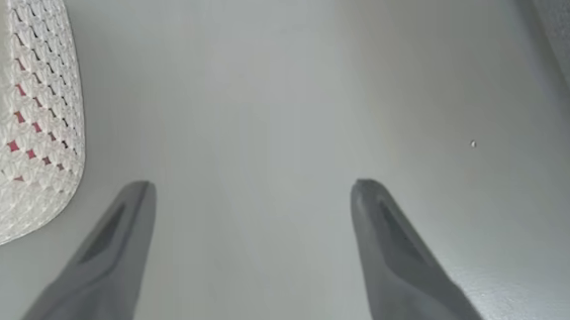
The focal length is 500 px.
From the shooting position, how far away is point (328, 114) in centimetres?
31.3

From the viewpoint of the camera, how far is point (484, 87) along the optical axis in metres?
0.307

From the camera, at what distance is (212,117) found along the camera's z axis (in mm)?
319

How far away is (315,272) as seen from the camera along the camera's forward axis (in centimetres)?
29.1

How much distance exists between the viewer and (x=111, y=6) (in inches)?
13.51

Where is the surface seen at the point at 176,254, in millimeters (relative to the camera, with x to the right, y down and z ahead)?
(-66, 58, 301)

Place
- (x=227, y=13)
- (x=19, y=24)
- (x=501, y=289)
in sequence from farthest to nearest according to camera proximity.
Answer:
(x=227, y=13)
(x=501, y=289)
(x=19, y=24)

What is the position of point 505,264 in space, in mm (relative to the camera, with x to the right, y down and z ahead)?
(125, 60, 282)

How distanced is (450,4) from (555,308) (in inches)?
7.53

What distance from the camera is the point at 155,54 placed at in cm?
33.3

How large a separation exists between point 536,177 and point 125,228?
0.868 ft

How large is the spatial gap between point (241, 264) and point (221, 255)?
13mm

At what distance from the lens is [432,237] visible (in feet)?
0.950

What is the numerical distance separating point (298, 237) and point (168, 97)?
0.124m

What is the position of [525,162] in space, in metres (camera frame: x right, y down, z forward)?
(0.140, 0.001, 0.294)

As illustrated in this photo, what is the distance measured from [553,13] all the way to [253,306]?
213mm

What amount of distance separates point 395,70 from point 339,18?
0.164 ft

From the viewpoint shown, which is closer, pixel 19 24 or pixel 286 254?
pixel 19 24

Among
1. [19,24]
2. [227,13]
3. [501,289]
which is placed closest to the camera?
[19,24]

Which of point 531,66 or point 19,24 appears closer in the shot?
point 19,24

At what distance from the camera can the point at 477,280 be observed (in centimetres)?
28.2

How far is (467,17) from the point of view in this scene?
31.8 centimetres

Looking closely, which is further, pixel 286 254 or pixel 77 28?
pixel 77 28
